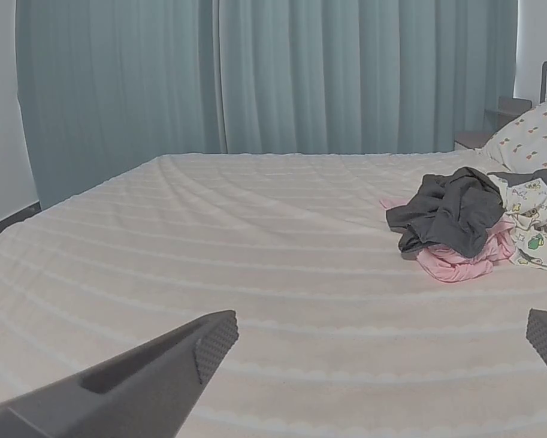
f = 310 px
1. I'm checking: the point at 225,112 further than 3900 millimetres from the camera? (Y/N)
N
2. What distance is the point at 491,283 from the camera at?
about 446 millimetres
3. Compared with the point at 483,304, is the point at 460,50 closer to the camera? (Y/N)
N
4. How far into the scene is the point at 474,151, counting from the camera?
about 1169 millimetres
5. Given the point at 411,234 and the point at 259,328, return the one farther from the camera.
the point at 411,234
